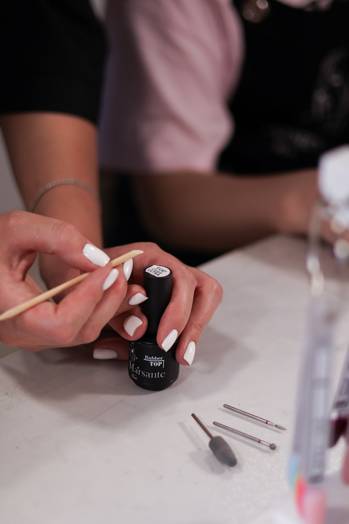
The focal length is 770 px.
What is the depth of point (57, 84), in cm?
64.6
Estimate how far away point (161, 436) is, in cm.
46.1
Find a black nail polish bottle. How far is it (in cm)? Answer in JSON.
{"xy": [147, 347], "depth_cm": 48.2}
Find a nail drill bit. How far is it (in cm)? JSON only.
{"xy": [253, 416], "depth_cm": 47.4}
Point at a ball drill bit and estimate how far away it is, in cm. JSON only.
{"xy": [247, 436], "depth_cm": 46.0}
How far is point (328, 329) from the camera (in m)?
0.340
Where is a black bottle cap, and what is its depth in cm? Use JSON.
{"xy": [156, 294], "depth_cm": 48.3}
